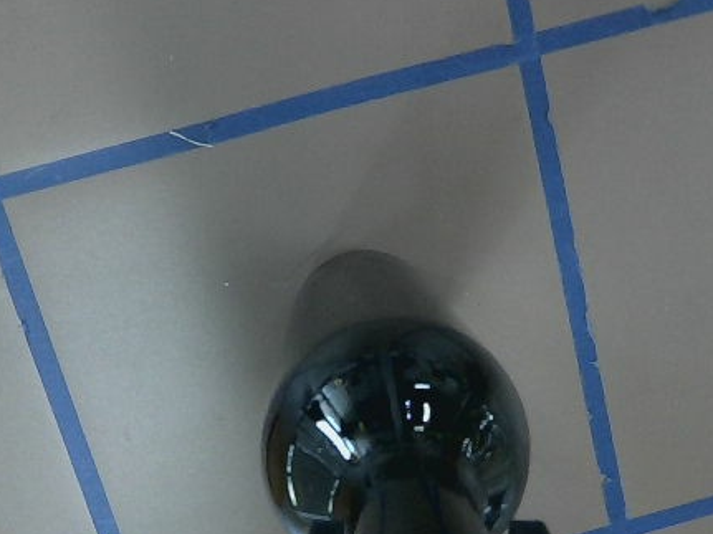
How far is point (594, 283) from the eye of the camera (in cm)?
35.9

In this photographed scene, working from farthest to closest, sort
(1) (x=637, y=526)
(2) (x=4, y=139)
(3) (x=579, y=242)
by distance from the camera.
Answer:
1. (1) (x=637, y=526)
2. (3) (x=579, y=242)
3. (2) (x=4, y=139)

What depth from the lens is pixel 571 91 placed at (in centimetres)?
34.3

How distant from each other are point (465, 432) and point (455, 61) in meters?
0.20

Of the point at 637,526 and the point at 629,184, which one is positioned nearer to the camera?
the point at 629,184

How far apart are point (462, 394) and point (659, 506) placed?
243mm

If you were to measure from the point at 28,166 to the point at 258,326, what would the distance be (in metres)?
0.12

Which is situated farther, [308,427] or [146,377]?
[146,377]

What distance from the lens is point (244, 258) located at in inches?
13.67

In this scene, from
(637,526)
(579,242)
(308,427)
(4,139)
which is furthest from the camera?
(637,526)

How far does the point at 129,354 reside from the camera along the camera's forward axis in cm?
35.2

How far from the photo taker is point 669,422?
0.37 m

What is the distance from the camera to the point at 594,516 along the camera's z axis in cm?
37.9

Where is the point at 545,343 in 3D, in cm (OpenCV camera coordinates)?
(9.0, 3.6, 36.2)

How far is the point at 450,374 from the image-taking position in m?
0.20

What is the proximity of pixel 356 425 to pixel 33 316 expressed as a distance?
216mm

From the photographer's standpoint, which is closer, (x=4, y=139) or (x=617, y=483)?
(x=4, y=139)

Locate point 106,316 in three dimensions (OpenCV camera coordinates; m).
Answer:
(-0.113, 0.023, 0.348)

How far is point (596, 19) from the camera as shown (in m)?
0.34

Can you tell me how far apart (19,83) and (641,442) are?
330mm

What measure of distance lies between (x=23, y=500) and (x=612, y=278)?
0.30 metres

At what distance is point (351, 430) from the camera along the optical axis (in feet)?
0.61

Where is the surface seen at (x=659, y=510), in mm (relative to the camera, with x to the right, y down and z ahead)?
(153, 123, 381)
